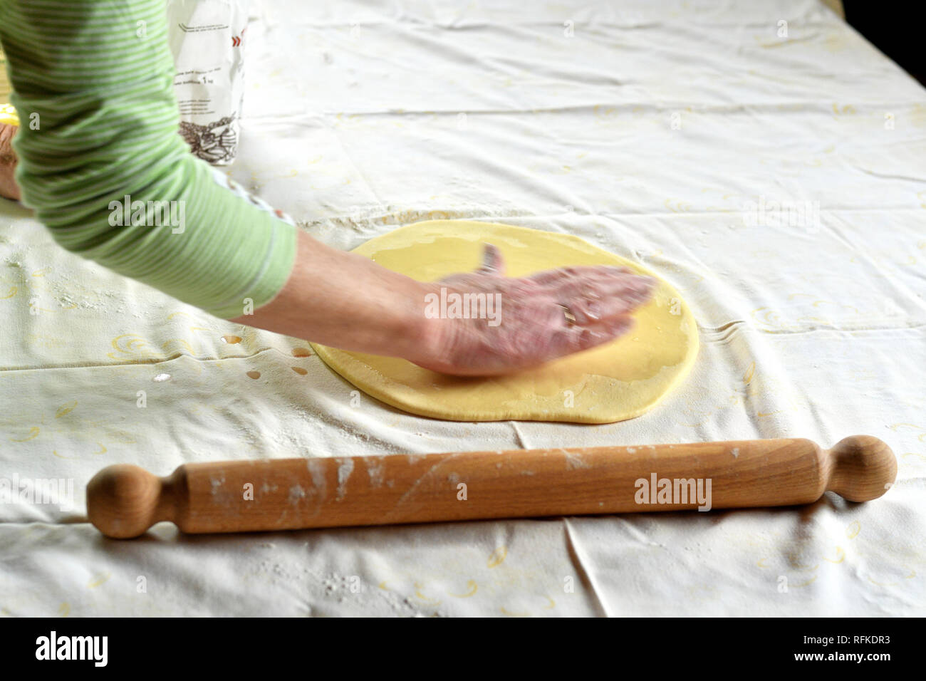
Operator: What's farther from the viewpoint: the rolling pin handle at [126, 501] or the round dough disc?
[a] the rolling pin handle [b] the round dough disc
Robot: b
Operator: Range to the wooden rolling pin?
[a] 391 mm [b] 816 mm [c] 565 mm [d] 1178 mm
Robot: b
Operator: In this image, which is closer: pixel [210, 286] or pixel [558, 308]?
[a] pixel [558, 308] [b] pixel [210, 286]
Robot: b
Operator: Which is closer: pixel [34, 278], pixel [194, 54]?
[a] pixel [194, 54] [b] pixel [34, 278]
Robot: b
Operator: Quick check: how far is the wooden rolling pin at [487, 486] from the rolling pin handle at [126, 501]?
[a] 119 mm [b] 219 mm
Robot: b
